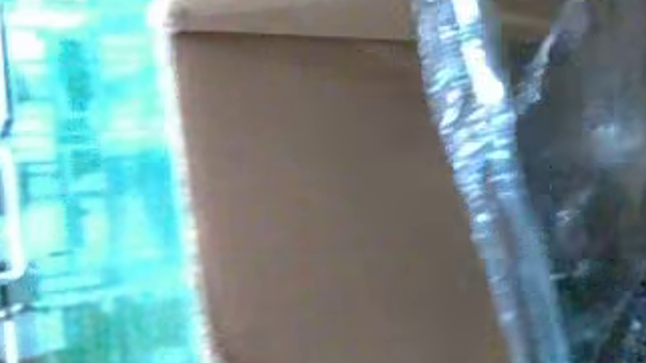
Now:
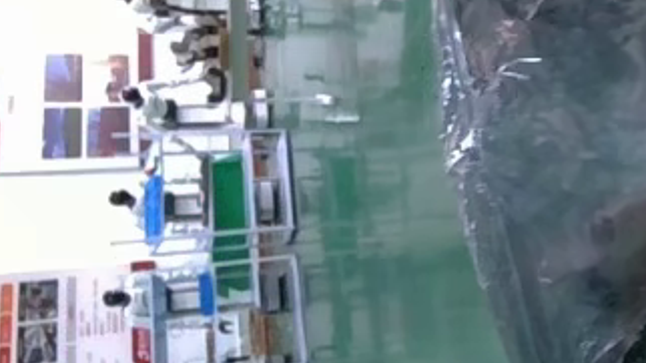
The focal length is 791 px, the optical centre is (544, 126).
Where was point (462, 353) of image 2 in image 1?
hidden
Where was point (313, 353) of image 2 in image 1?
[33, 261]
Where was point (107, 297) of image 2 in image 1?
out of view
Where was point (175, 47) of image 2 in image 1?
out of view
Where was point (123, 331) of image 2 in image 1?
out of view
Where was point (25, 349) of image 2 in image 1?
out of view
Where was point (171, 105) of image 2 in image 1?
out of view
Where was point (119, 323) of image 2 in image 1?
out of view
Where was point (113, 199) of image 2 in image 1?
out of view
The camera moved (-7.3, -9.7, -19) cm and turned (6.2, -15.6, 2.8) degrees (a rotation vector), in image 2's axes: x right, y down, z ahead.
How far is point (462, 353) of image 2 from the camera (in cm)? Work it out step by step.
Same point in image 1: hidden, so can't triangulate
Estimated depth ≈ 324.4 cm
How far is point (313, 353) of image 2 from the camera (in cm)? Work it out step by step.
Same point in image 1: (33, 261)
Lens distortion: too large to triangulate
Estimated depth ≈ 572.0 cm
